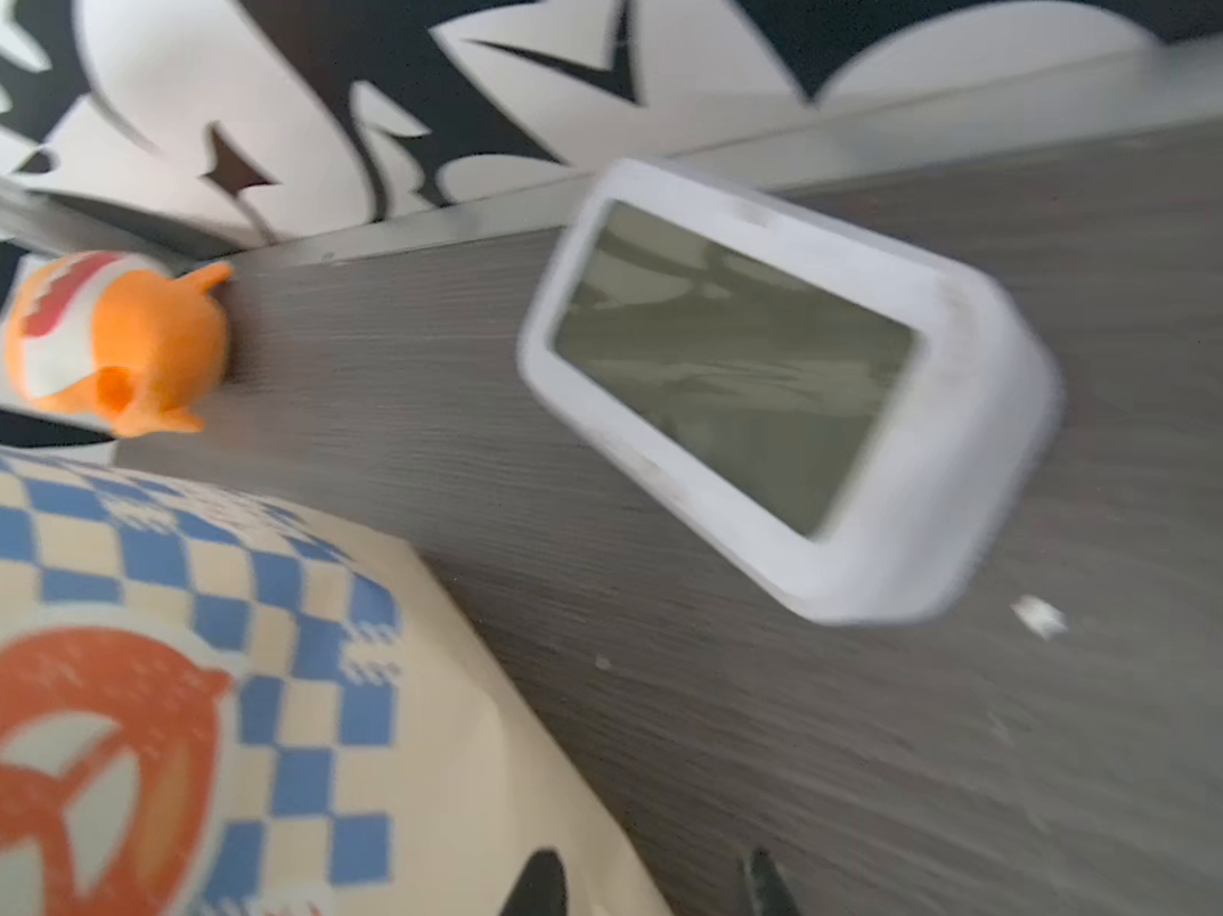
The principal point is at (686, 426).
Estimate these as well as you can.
Roughly where is the toy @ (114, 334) relative to the camera, in cm? Use x right, y down, z forward for the axes and give x, y, z. (-34.3, -6.9, 49.3)
Assuming the axes x right, y down, z forward, what is the location of the small white digital clock in cm relative to the camera? (3.4, -1.5, 16.8)
